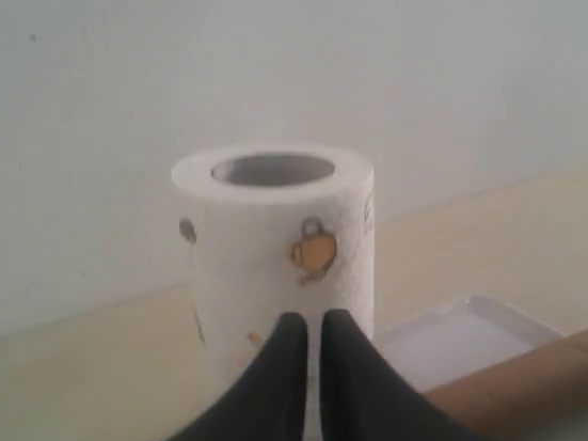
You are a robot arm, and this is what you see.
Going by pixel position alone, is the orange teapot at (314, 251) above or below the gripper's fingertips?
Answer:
The orange teapot at (314, 251) appears above the gripper's fingertips in the picture.
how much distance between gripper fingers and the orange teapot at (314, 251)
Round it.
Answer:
About 7 centimeters from the orange teapot at (314, 251).
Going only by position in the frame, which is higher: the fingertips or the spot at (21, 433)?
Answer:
In the frame, the fingertips appear higher than the spot at (21, 433).
